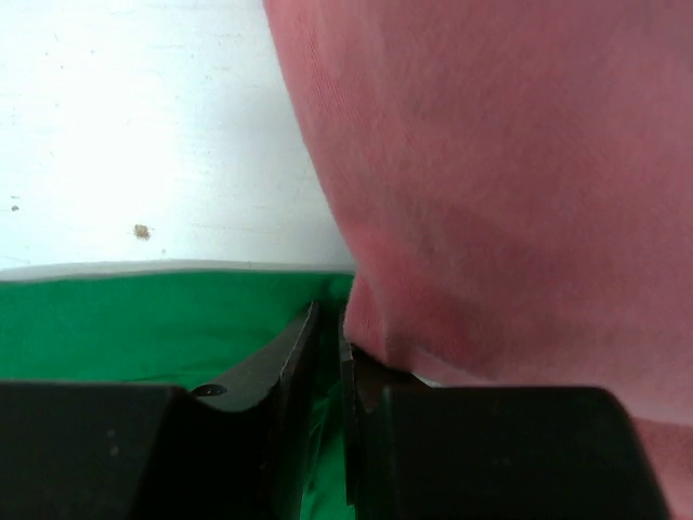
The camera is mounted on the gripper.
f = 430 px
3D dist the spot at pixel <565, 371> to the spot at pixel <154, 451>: 13.1 cm
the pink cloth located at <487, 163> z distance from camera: 11.9 cm
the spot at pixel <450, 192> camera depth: 12.2 cm
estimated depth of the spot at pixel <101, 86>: 14.9 cm
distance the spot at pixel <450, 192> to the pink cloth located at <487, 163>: 1.3 cm
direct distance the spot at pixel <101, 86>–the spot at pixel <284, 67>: 7.0 cm
